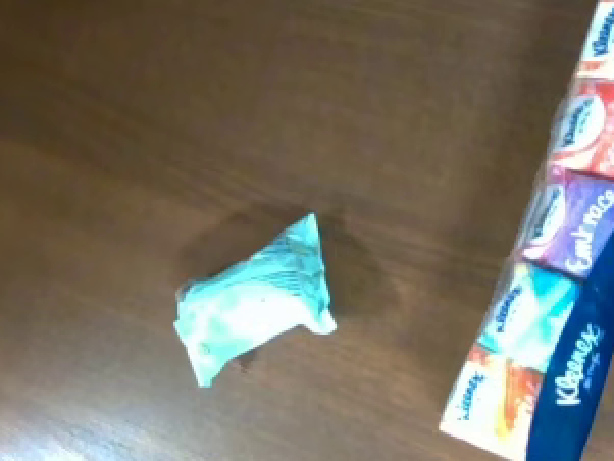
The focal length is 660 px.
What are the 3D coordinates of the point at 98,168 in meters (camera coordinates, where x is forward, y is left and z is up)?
(0.528, 0.167, 0.049)

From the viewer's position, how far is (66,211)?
531 mm

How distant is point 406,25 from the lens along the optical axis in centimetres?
47.4

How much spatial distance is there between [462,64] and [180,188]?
8.69 inches

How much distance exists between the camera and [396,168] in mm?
457

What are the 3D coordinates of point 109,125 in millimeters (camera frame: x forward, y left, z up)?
(532, 159, 84)

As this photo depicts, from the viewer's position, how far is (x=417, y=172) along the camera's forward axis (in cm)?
45.3

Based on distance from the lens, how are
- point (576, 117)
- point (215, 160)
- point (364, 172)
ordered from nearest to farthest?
1. point (576, 117)
2. point (364, 172)
3. point (215, 160)

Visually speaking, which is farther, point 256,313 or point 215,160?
point 215,160

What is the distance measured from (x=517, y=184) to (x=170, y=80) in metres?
0.273

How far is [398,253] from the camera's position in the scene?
44.6 cm

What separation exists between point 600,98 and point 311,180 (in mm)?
192

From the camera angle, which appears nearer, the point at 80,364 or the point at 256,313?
the point at 256,313

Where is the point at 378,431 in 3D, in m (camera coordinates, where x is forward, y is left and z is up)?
(0.429, -0.046, -0.132)

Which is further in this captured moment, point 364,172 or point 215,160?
point 215,160

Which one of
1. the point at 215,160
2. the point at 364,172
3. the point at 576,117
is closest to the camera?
the point at 576,117

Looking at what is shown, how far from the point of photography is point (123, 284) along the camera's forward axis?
0.504 m

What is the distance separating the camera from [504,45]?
450 millimetres

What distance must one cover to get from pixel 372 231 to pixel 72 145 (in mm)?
260

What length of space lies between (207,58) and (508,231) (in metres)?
0.261

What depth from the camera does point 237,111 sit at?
0.500 metres

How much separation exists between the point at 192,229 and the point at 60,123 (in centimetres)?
15.8

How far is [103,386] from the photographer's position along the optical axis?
1.620ft
